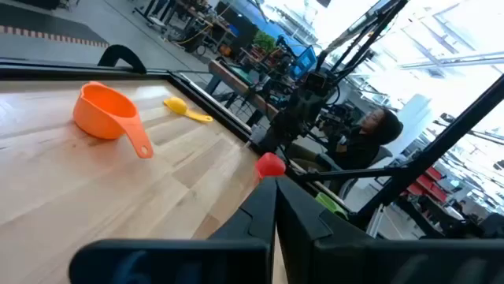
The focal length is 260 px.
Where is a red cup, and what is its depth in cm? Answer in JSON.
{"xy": [270, 166], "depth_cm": 64.6}
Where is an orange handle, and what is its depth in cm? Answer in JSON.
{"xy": [131, 125], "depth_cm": 35.7}
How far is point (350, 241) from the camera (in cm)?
5.7
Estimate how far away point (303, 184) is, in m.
0.780
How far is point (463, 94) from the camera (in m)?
4.610
